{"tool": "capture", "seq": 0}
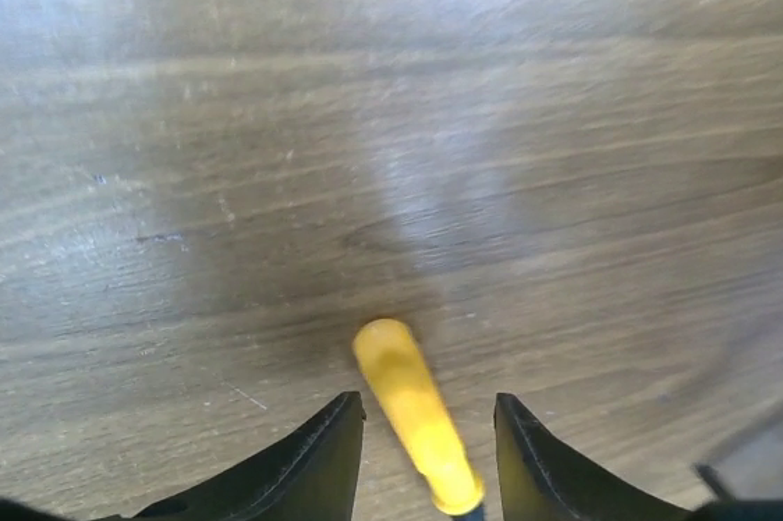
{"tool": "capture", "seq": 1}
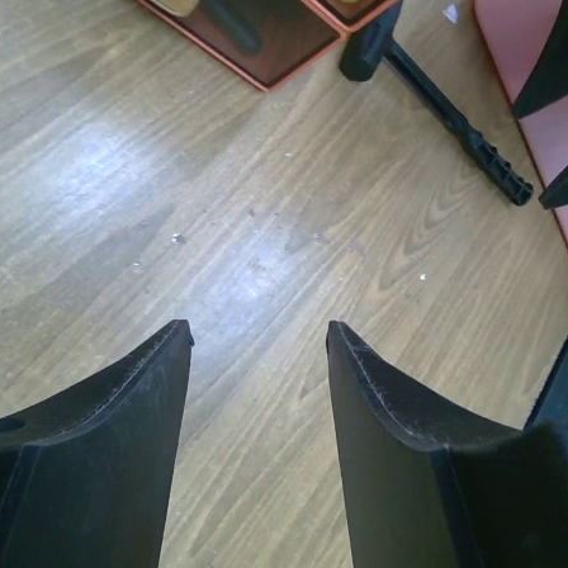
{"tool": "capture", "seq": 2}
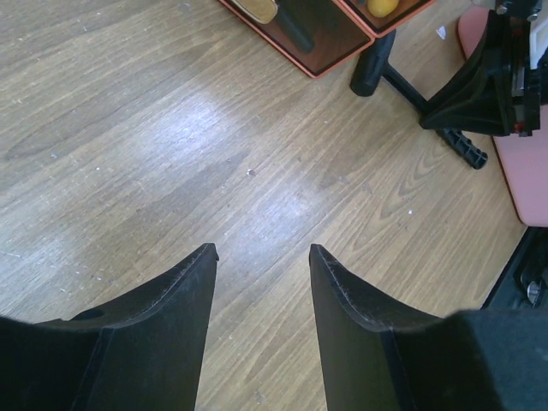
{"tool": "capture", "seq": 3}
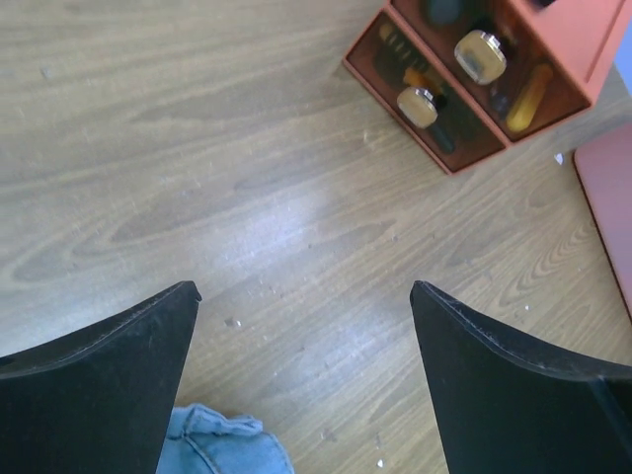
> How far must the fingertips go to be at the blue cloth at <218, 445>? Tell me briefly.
About 138 millimetres straight-line.
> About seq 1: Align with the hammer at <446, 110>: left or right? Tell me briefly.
Looks like right.
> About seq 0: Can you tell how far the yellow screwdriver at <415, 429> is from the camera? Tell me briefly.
163 millimetres from the camera.
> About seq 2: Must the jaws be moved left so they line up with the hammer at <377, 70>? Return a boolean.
false
